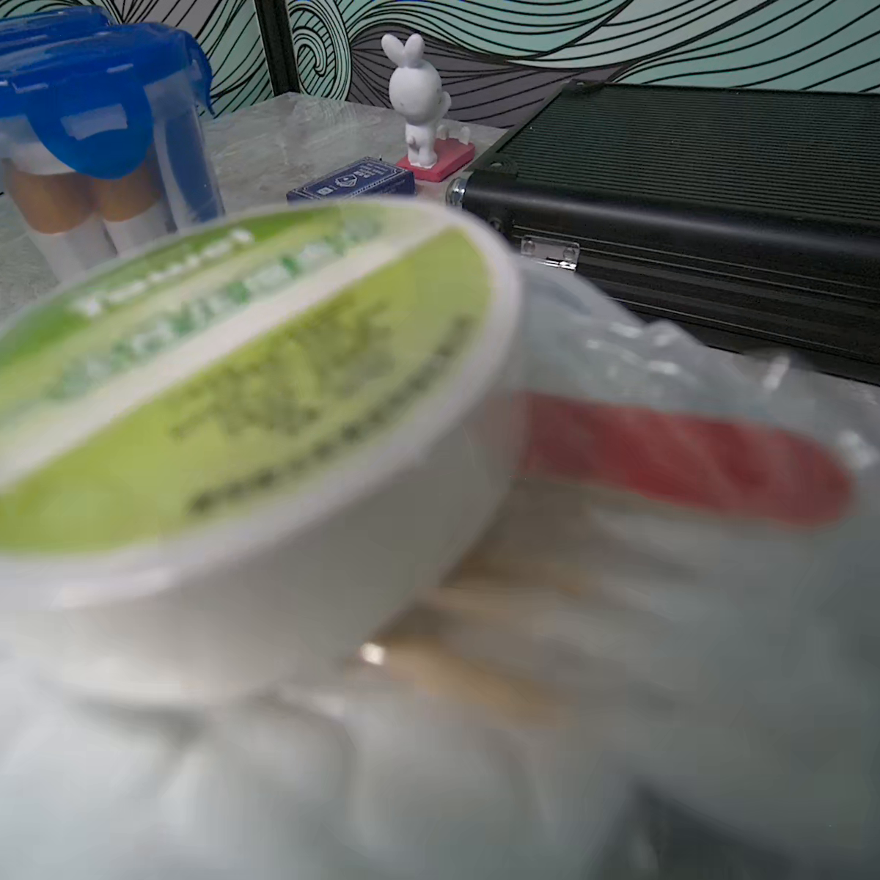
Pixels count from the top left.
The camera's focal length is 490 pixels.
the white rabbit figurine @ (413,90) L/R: Right
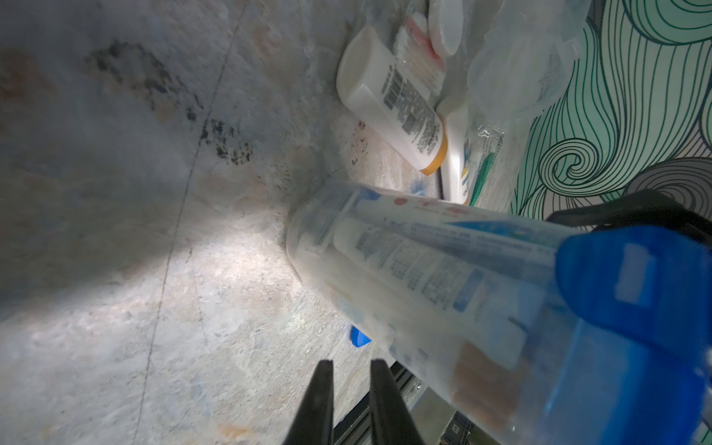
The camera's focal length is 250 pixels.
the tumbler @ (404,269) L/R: Right
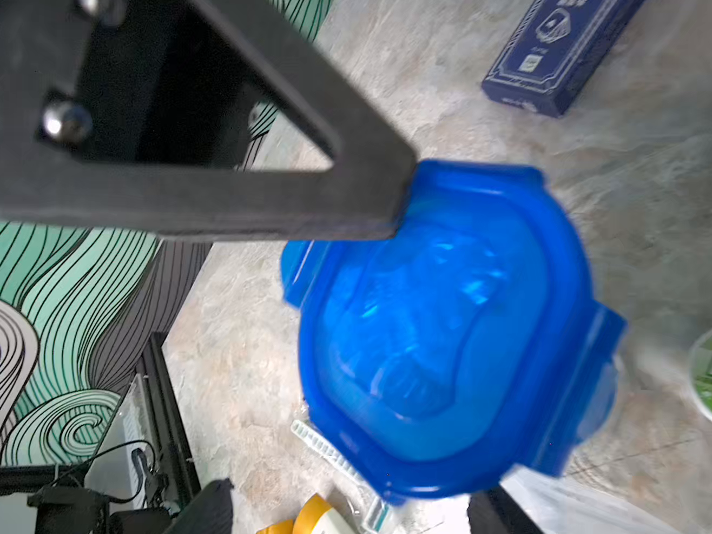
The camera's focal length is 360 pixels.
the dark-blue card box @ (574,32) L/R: Right
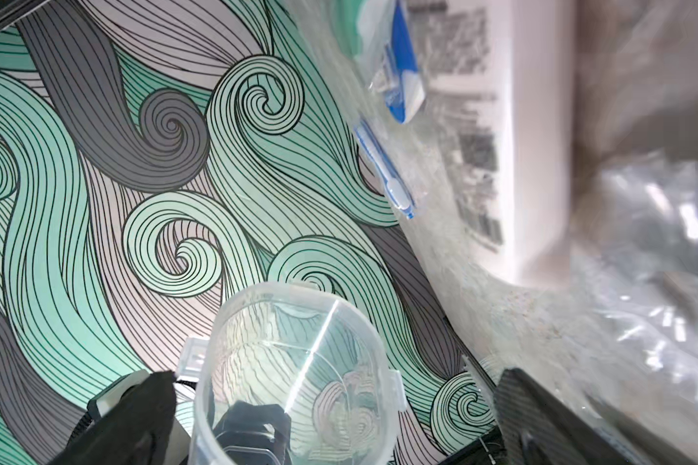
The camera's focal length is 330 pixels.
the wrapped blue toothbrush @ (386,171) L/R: Right
